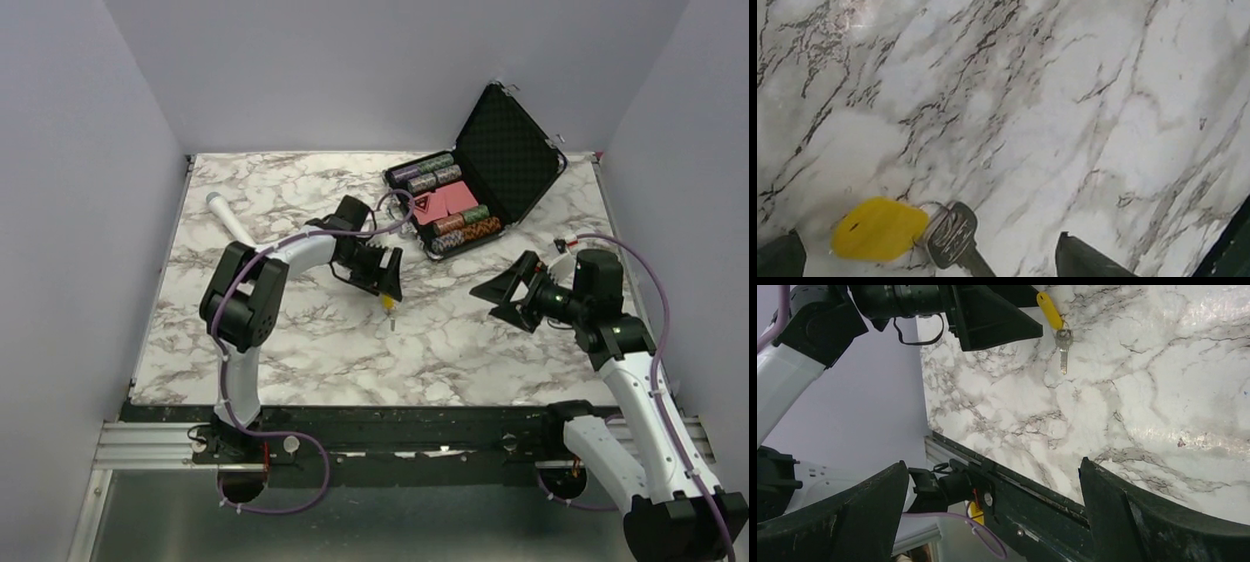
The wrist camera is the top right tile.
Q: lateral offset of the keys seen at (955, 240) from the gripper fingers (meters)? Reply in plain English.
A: About 0.009 m right.
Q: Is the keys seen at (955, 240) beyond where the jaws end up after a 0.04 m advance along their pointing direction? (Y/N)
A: N
